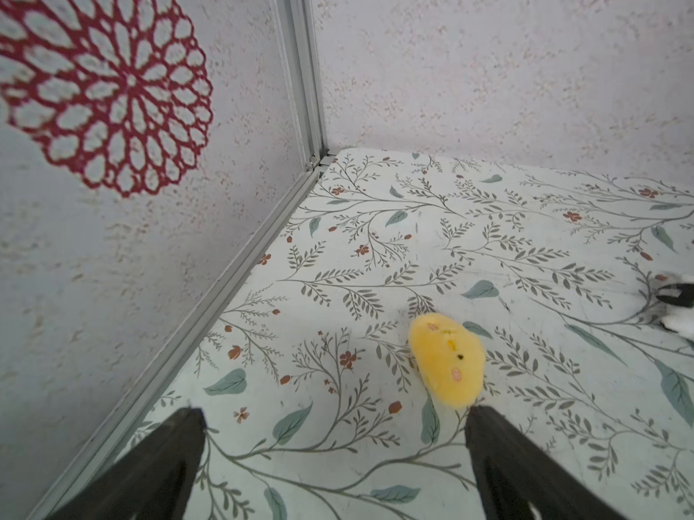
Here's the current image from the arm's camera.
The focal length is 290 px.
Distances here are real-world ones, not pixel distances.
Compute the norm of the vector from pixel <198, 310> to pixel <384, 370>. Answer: about 0.229 m
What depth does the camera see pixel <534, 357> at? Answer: about 0.217 m
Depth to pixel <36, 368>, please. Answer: about 0.211 m
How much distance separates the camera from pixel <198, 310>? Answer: about 0.333 m
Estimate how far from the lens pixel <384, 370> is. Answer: about 0.221 m
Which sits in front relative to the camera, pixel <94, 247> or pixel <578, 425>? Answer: pixel <578, 425>
